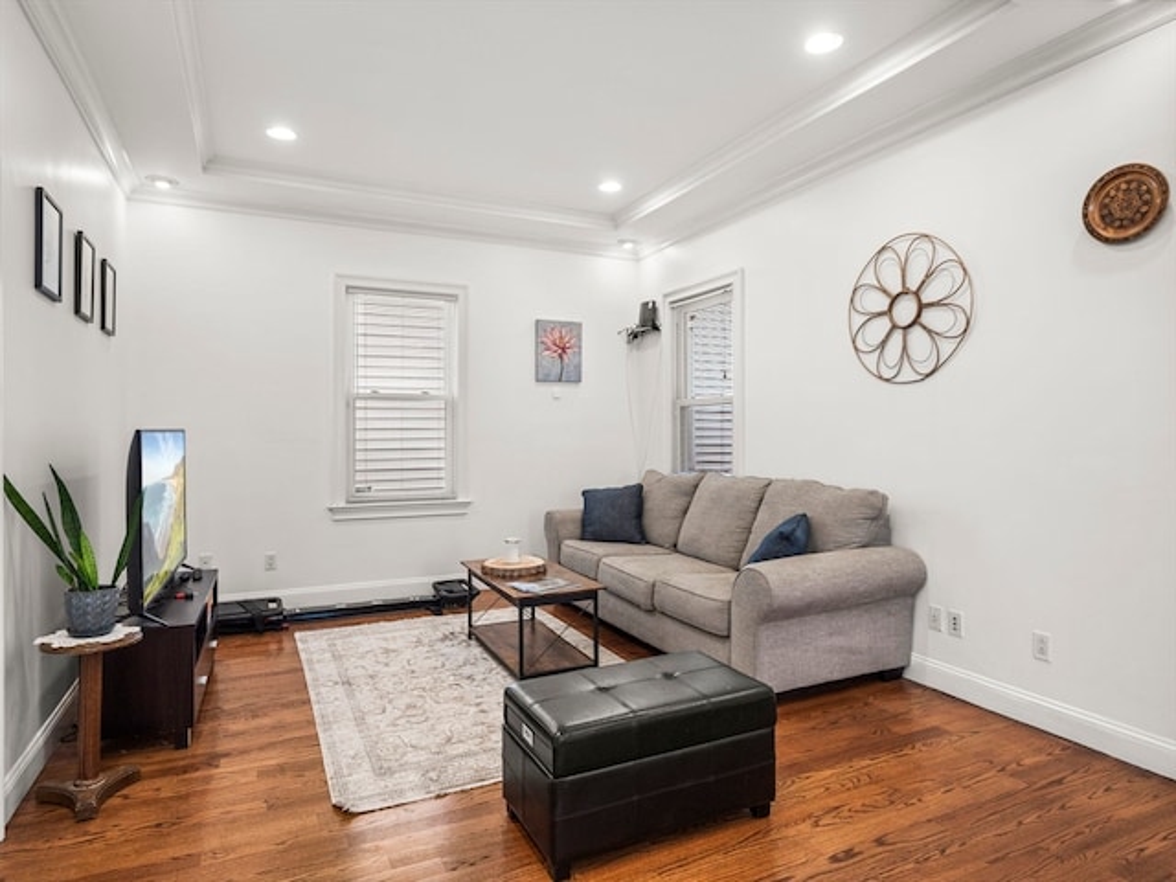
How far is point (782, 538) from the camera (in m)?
3.367
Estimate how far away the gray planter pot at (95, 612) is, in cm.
229.1
